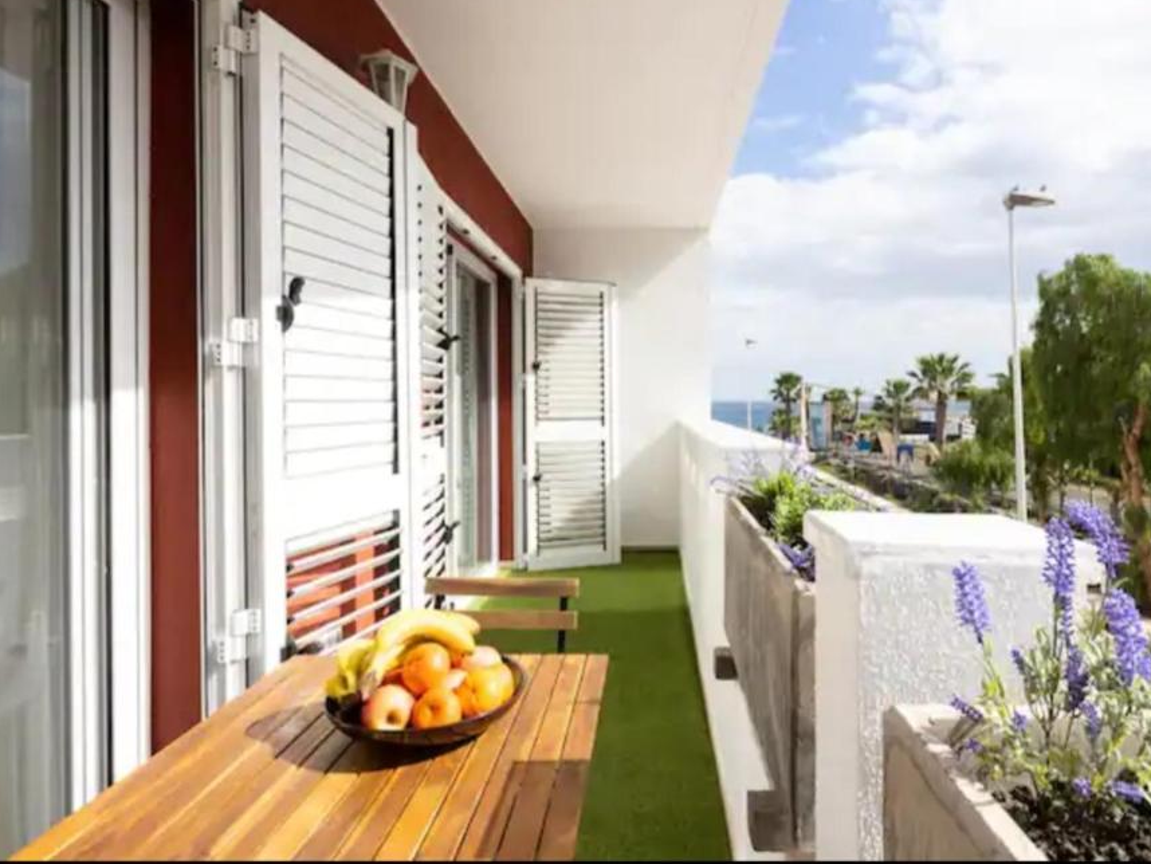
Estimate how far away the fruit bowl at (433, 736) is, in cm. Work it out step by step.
Edge pixels: (333, 725), (526, 677)
True size ≈ 26.6 cm
Size in the image = √((526 − 333)² + (725 − 677)²) = 199 px
Focal length ≈ 770 px
Distance = focal length × true size ÷ size in the image = 770 × 26.6 ÷ 199 = 102.9 cm
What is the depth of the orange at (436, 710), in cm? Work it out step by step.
Edge pixels: (411, 711), (462, 711)
True size ≈ 6.8 cm
Size in the image = 462 − 411 = 51 px
Distance = focal length × true size ÷ size in the image = 770 × 6.8 ÷ 51 = 102.7 cm
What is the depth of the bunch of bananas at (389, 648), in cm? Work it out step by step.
Edge pixels: (324, 689), (478, 623)
True size ≈ 25.3 cm
Size in the image = √((478 − 324)² + (689 − 623)²) = 168 px
Distance = focal length × true size ÷ size in the image = 770 × 25.3 ÷ 168 = 116.0 cm
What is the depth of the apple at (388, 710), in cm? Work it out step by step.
Edge pixels: (362, 706), (413, 706)
True size ≈ 6.9 cm
Size in the image = 413 − 362 = 51 px
Distance = focal length × true size ÷ size in the image = 770 × 6.9 ÷ 51 = 104.2 cm
